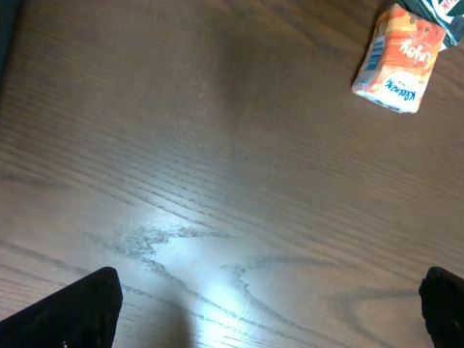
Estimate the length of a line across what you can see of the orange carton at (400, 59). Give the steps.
True span: about 5.4 cm
Edge pixels: (369, 47), (431, 71)
Apparent span = sqrt((431 - 369)^2 + (71 - 47)^2) = 66 px
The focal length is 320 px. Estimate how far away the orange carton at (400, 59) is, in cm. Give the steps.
Distance = focal length * true span / apparent span = 320 * 5.4 / 66 = 26.2 cm
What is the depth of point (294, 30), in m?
0.27
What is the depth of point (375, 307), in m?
0.32
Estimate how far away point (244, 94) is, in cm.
26.8
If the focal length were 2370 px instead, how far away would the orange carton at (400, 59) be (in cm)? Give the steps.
Distance = focal length * true span / apparent span = 2370 * 5.4 / 66 = 193.9 cm
